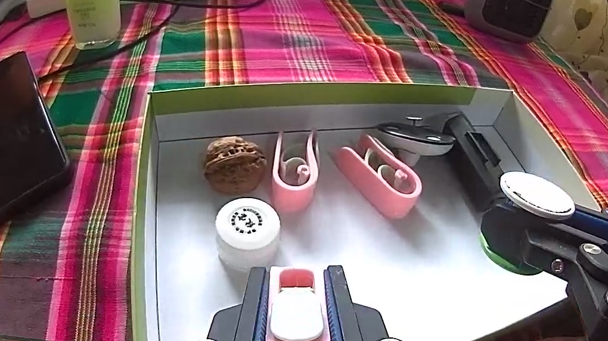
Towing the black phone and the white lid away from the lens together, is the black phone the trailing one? No
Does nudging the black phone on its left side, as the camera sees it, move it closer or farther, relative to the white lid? Closer
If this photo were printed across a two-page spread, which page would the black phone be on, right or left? Left
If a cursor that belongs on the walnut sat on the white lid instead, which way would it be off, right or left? Right
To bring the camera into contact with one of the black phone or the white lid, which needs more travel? The black phone
